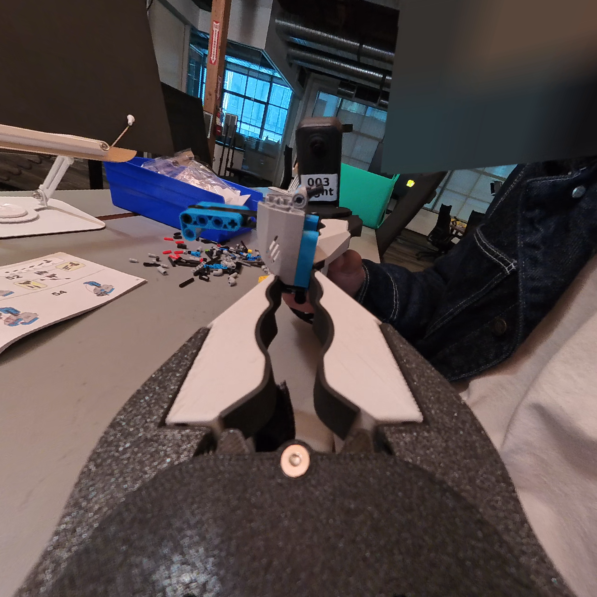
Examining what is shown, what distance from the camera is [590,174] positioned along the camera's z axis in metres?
0.19

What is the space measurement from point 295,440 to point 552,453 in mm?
188

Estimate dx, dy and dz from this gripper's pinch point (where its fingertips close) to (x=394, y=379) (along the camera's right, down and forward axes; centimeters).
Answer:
(2.8, 3.8, -7.9)

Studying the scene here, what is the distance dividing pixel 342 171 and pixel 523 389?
133.8cm

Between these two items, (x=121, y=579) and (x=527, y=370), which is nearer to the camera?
(x=121, y=579)

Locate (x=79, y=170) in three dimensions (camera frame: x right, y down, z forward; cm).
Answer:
(-261.6, -153.2, 299.1)

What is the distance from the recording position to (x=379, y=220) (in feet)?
4.58

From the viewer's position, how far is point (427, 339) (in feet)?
1.10

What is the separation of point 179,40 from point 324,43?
250.3 centimetres

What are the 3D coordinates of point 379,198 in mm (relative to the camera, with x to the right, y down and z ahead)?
(430, -533, 1336)

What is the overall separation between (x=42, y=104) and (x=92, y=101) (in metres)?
0.07

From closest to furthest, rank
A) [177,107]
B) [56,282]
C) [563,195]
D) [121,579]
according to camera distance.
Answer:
[121,579] → [563,195] → [56,282] → [177,107]

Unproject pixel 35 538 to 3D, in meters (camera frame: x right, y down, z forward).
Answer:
(-0.134, 0.122, 0.128)

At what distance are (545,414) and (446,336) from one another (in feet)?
0.43

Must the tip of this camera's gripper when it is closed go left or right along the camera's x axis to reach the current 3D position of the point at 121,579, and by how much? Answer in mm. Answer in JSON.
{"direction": "left", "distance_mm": 27}

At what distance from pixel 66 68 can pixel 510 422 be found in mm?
658

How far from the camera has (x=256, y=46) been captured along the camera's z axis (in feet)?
14.30

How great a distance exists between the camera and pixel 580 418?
16.9cm

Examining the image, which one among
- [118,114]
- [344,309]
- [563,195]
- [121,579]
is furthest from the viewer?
[118,114]

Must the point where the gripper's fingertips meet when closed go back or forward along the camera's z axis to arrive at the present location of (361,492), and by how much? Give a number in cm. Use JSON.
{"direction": "back", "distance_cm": 10.6}

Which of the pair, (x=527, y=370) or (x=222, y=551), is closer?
(x=222, y=551)

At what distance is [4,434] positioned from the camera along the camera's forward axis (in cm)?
16.0

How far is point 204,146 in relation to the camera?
1.53 meters

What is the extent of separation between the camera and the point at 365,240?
1.07 m

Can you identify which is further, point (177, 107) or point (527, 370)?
point (177, 107)

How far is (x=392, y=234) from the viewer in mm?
1010

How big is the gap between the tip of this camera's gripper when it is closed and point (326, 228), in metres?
0.07
